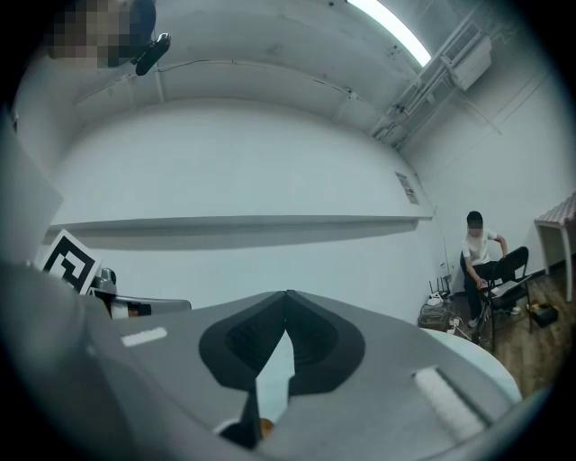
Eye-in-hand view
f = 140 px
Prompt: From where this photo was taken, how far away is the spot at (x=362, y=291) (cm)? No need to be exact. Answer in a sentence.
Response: The distance from the camera to the spot at (x=362, y=291) is 99 centimeters.

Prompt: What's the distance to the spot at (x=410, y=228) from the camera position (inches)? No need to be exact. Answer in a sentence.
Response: The estimated depth of the spot at (x=410, y=228) from the camera is 61 inches.

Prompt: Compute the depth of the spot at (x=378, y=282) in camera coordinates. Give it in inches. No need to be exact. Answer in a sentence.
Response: The estimated depth of the spot at (x=378, y=282) from the camera is 42 inches.

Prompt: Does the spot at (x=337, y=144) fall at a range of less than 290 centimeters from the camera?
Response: Yep.

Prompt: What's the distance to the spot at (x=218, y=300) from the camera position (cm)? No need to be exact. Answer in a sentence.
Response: The spot at (x=218, y=300) appears at a camera distance of 72 centimeters.

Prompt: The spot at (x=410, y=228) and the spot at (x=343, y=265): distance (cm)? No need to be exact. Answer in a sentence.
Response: The direct distance between the spot at (x=410, y=228) and the spot at (x=343, y=265) works out to 142 centimeters.

